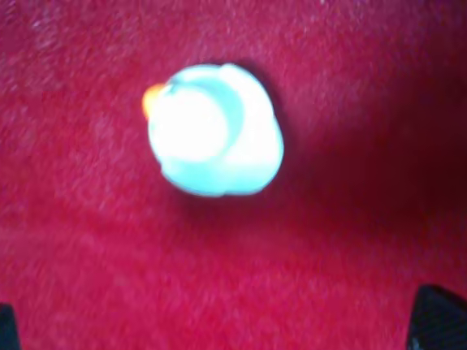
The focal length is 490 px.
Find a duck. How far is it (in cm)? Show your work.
Pixel: (214, 134)
Opposite edges: (201, 64), (226, 194)
Size in pixels = sqrt((226 - 201)^2 + (194 - 64)^2) = 132 px
Actual size ≈ 4.8 cm
Distance = focal length * actual size / size in pixels = 490 * 4.8 / 132 = 17.8 cm
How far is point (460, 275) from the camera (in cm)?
21.8
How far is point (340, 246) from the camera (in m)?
0.212
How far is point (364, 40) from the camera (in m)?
0.186
